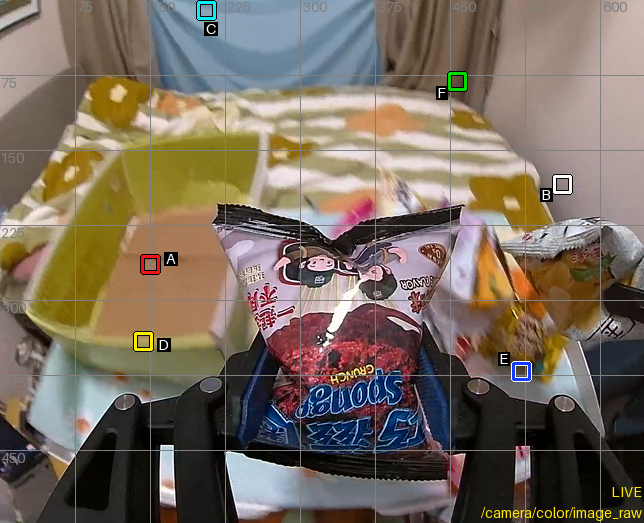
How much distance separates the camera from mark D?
20.4 cm
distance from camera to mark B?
81.7 cm
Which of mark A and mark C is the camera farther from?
mark C
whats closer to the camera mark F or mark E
mark E
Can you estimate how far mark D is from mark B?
122.1 cm
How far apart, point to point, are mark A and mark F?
155.3 cm
